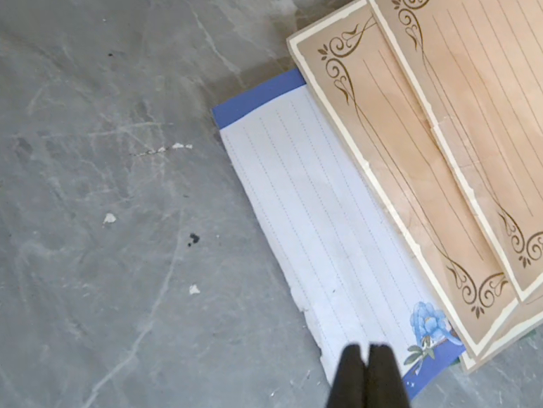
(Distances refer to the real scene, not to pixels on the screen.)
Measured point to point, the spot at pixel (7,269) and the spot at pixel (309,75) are 6.0 inches apart.
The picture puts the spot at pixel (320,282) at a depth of 9.6 inches.
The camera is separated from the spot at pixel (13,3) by 9.1 inches.
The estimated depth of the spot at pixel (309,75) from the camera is 9.2 inches.
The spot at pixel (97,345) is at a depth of 9.3 inches.
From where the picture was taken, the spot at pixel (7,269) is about 9.1 inches away.
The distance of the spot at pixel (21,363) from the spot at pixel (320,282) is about 5.0 inches.
